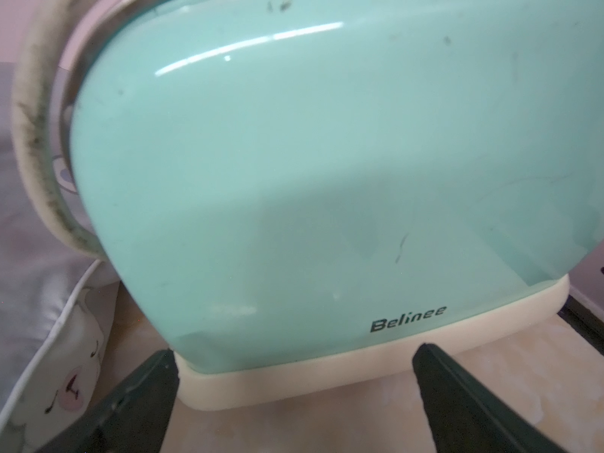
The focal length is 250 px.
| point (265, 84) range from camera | 6.2 centimetres |
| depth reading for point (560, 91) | 7.6 centimetres |
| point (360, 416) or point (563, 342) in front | point (360, 416) |
